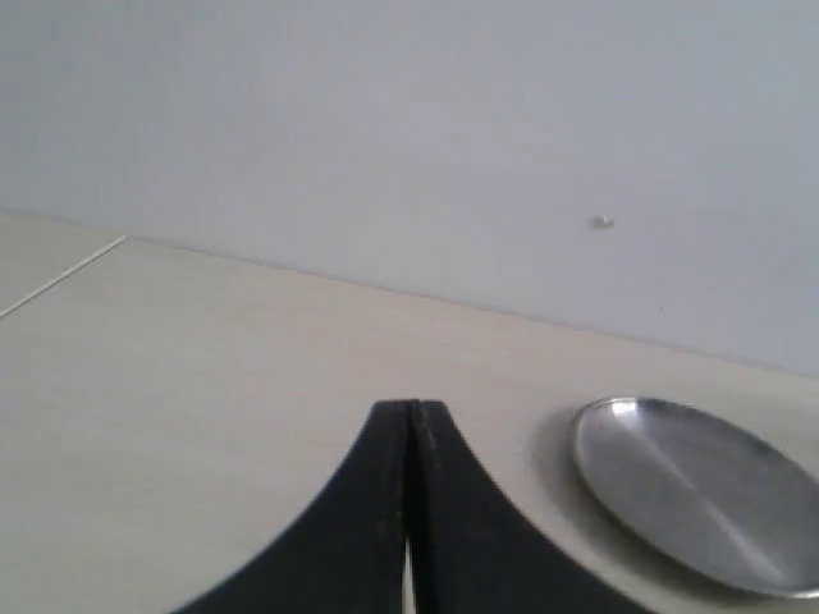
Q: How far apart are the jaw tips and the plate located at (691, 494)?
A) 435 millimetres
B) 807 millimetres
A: A)
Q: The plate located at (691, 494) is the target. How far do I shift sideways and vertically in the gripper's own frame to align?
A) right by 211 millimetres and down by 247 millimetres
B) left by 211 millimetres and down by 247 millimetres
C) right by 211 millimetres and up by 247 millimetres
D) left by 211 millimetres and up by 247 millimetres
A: A)
